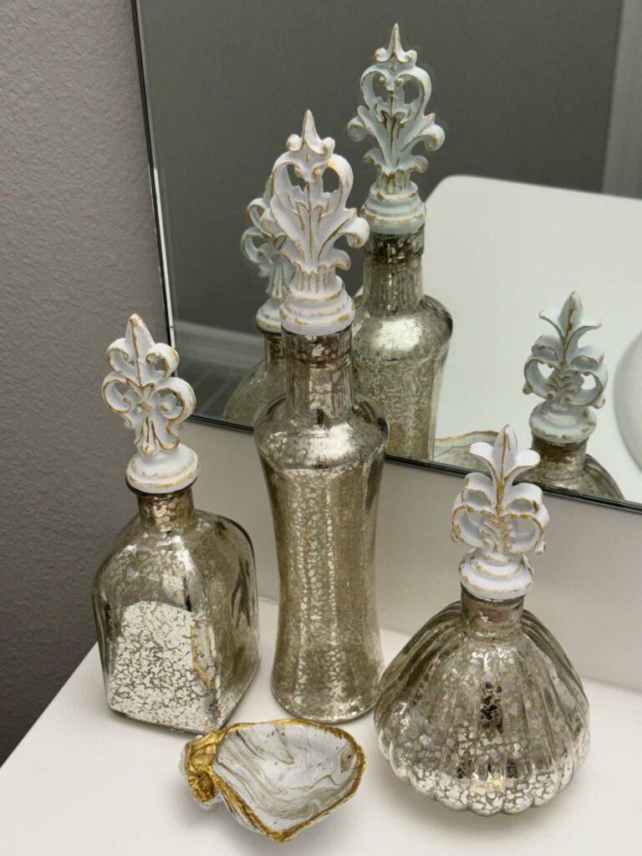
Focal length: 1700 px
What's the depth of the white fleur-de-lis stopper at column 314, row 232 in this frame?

about 79.4 cm

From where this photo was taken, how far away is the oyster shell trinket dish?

about 89.4 cm

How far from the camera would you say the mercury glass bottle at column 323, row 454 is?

about 85.2 cm

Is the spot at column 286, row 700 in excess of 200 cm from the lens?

no

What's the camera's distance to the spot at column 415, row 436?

about 92.9 cm

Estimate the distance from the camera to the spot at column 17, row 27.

about 95.6 cm

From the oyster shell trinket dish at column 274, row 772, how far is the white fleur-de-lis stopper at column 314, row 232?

about 29.2 cm

